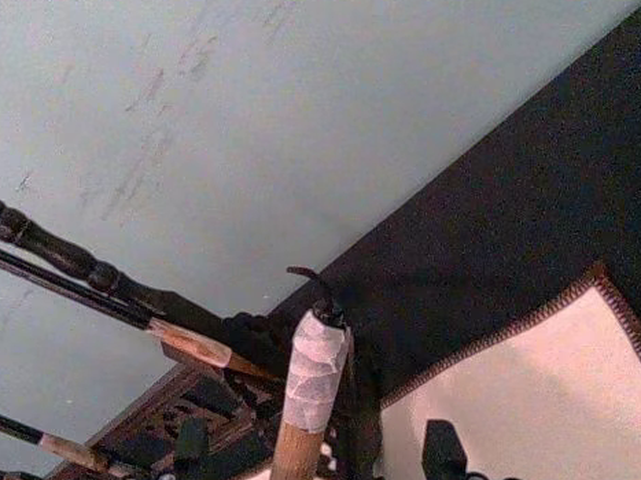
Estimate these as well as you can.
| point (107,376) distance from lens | 0.54m. |
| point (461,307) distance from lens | 0.28m. |
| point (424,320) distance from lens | 0.30m. |
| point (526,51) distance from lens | 0.32m. |
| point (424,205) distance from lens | 0.36m. |
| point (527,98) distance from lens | 0.34m. |
